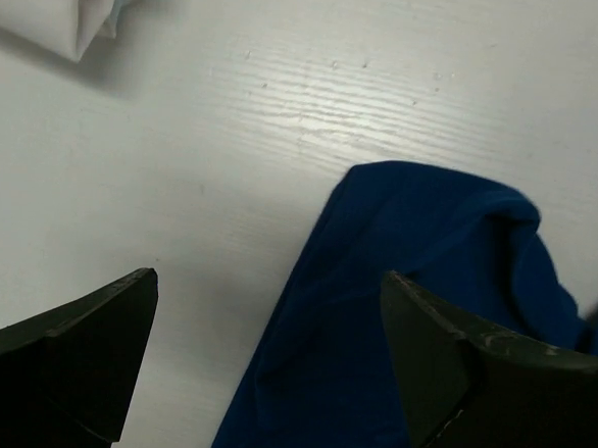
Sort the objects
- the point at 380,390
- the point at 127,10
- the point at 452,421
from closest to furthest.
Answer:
the point at 452,421 → the point at 127,10 → the point at 380,390

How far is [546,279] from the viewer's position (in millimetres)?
236

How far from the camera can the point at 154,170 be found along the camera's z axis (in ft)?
0.784

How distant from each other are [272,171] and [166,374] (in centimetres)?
14.9

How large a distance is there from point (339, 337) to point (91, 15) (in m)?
0.215

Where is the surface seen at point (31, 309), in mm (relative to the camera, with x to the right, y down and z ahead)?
(-176, 56, 252)

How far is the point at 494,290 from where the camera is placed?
24.2 cm

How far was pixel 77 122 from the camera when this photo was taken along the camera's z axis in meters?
0.235

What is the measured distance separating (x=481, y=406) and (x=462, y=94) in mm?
199

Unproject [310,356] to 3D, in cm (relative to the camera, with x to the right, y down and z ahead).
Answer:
(0.7, 8.4, 25.2)

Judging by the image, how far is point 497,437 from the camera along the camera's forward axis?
69 mm

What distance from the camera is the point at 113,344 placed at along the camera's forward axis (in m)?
0.111

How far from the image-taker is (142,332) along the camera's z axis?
5.26 inches

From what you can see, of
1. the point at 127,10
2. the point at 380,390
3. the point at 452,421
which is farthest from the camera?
the point at 380,390

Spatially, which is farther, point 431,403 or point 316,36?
point 316,36

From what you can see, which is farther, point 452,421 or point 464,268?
point 464,268

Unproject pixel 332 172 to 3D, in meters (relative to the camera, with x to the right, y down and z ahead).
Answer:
(0.019, -0.030, 0.238)

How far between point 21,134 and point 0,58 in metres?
0.045

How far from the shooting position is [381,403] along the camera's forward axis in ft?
0.837

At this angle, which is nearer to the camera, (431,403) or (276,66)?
(431,403)

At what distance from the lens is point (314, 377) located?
254mm

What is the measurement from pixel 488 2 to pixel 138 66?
0.654ft

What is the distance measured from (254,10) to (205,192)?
0.350 feet
